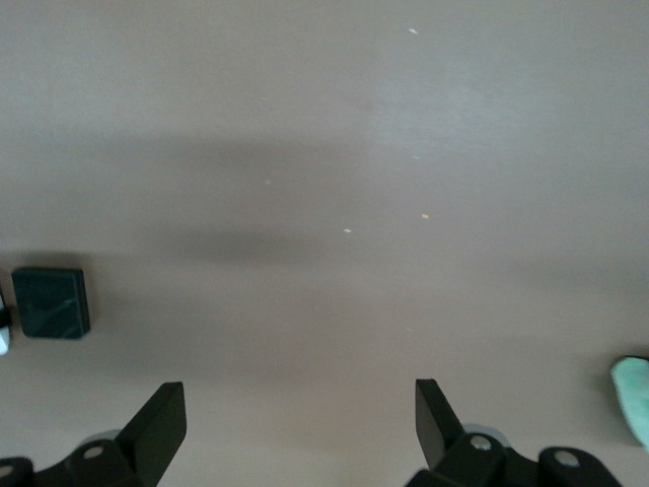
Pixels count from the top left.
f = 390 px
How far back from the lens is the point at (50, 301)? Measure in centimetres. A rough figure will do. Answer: 44
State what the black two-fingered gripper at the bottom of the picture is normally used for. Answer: It is normally used for grasping and holding objects so they can be picked up and moved.
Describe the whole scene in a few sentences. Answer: A plain greyish surface fills most of the view, with a few tiny pale specks and soft shadows on it. A dark green, square-looking block sits near the left edge, and part of a light mint-green object shows at the right edge. Two black gripper fingers reach in from the bottom.
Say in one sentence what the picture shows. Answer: The picture shows a mostly bare grey surface seen from above a black two-fingered gripper, with a dark green block at the left and a partly visible mint-green object at the right.
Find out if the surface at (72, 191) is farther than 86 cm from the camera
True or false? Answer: False
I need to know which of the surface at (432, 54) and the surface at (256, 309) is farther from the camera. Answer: surface at (256, 309)
